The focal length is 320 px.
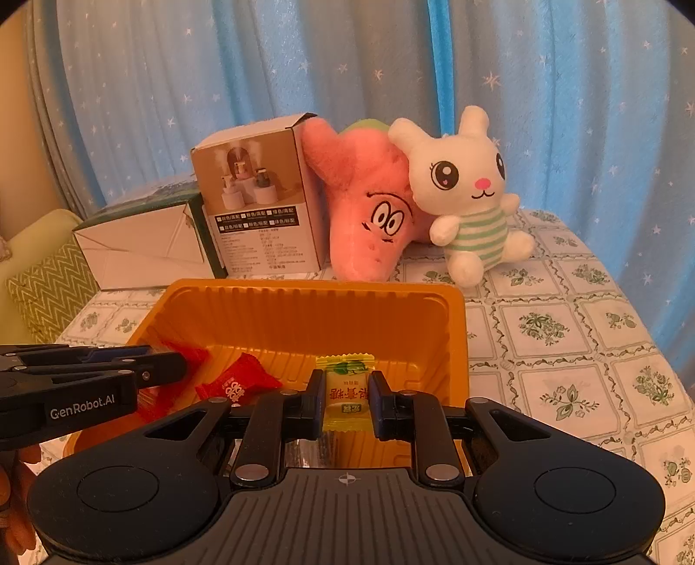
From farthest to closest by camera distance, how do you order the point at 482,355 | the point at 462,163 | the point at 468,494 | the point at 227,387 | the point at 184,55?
the point at 184,55
the point at 462,163
the point at 482,355
the point at 227,387
the point at 468,494

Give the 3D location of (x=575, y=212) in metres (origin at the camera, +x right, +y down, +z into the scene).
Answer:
(0.444, -0.171, 0.499)

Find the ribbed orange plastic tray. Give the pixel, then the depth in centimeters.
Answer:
(304,304), 26.3 centimeters

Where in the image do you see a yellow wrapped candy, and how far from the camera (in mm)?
(346, 393), 138 mm

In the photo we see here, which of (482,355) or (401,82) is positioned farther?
(401,82)

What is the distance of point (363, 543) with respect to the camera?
0.04 m

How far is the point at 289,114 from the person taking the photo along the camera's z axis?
57.5cm

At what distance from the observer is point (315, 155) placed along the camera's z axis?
332 mm

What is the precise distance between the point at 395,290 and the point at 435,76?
1.282 feet

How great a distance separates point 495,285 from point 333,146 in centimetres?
23.7

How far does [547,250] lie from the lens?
376 millimetres

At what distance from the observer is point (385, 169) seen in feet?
1.11

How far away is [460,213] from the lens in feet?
1.02

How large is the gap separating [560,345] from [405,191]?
231 mm

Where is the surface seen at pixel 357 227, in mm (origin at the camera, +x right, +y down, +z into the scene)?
(11, -79, 346)

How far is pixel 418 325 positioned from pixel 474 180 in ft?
0.54

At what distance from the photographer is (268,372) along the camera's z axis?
11.14 inches

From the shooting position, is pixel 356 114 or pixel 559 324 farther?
pixel 356 114

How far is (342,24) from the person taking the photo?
1.349ft
